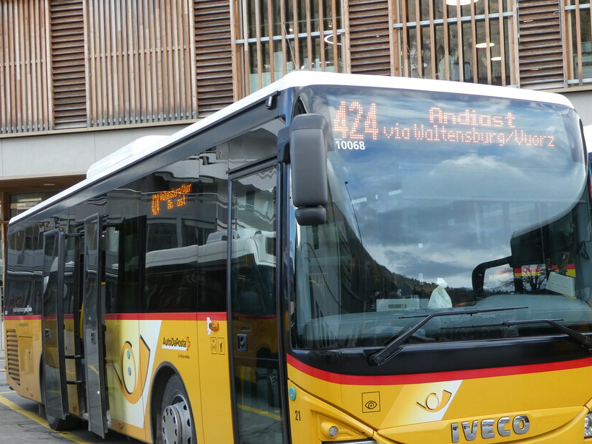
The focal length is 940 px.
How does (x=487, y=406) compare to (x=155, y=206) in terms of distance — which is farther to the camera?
(x=155, y=206)

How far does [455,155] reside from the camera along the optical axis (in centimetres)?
628

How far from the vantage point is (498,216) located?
6241 mm

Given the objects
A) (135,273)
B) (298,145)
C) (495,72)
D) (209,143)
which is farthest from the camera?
(495,72)

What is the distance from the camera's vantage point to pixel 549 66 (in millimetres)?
20773

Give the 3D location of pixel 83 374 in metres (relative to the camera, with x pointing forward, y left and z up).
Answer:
(10.46, 2.34, -1.68)

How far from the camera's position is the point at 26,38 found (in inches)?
957

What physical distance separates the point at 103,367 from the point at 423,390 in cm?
485

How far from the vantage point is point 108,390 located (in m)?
9.79

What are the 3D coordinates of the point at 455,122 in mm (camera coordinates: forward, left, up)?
(6381, -1078, 675)

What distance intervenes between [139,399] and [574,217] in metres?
4.43

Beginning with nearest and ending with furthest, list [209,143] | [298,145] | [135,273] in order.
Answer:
[298,145]
[209,143]
[135,273]

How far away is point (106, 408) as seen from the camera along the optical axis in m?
9.80

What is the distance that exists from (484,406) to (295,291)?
146 cm

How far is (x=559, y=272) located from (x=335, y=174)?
68.3 inches

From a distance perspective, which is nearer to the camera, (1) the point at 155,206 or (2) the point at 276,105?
(2) the point at 276,105

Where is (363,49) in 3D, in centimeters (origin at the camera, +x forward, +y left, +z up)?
(2195, -157, 399)

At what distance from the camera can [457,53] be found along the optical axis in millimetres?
21299

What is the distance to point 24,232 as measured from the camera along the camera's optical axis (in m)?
13.3

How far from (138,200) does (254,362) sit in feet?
9.72

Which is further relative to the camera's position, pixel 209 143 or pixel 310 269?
pixel 209 143

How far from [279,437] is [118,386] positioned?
12.2 feet

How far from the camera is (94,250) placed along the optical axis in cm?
1001
